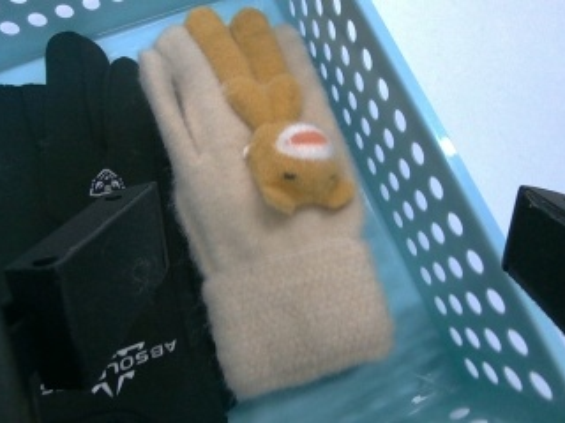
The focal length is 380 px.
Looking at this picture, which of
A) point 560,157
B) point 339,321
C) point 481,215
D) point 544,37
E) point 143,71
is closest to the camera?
point 481,215

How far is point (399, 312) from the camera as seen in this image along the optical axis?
0.192 metres

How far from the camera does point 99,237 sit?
73 mm

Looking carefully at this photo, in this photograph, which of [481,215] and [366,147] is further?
[366,147]

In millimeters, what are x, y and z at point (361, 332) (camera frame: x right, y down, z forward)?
(31, 48, 150)

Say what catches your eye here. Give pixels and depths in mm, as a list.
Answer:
- tan plush animal (290, 148): 151 mm
- beige knitted glove (279, 265): 154 mm
- basket (431, 219): 152 mm

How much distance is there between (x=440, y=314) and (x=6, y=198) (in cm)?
20.2

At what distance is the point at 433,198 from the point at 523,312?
1.97 inches

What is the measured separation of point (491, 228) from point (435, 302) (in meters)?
0.068

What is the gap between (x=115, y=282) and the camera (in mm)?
78

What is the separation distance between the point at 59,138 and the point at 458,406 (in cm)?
22.1

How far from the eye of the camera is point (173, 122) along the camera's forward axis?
0.555ft

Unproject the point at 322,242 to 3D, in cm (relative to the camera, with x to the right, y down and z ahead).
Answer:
(1.7, 1.3, 15.8)

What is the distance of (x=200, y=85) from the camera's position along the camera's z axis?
0.182 meters

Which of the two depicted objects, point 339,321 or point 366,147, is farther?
point 366,147

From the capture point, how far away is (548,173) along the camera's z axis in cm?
21.2

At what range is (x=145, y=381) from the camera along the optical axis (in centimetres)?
16.3

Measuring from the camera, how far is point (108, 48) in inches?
9.14
